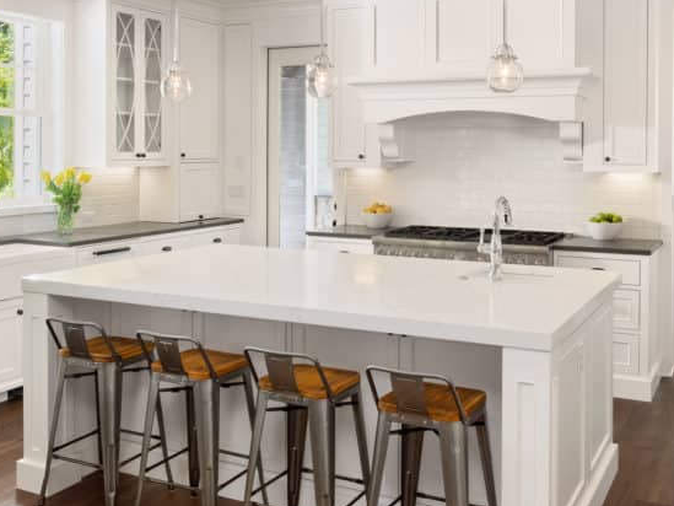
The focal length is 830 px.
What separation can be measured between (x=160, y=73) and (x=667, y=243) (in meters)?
3.99

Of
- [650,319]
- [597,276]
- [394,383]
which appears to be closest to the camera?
[394,383]

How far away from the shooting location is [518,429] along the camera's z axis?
2.73m

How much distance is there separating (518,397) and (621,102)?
10.8ft

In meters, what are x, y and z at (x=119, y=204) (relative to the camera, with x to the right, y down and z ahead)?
(-1.72, -0.39, 6.66)

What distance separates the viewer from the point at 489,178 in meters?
6.11

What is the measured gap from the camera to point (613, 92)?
5.38m

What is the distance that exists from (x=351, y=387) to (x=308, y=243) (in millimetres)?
3325

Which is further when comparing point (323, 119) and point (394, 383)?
point (323, 119)

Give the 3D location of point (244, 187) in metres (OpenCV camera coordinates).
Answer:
(-0.79, -0.57, 7.15)

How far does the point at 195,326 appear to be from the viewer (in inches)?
148

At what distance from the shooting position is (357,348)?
341cm

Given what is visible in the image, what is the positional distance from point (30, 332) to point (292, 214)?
11.4ft

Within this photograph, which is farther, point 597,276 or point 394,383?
point 597,276

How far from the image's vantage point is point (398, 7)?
576 centimetres

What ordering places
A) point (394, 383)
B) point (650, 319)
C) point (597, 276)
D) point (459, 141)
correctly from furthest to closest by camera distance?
point (459, 141)
point (650, 319)
point (597, 276)
point (394, 383)

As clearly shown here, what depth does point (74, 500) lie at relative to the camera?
374 centimetres

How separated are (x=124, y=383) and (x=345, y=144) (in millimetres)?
3034

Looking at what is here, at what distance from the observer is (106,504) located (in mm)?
3579

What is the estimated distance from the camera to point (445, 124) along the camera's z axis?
6201mm

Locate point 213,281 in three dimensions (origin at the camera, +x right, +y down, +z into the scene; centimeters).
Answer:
(-52, 12, 354)

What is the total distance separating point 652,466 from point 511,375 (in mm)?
1778

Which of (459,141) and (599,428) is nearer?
(599,428)
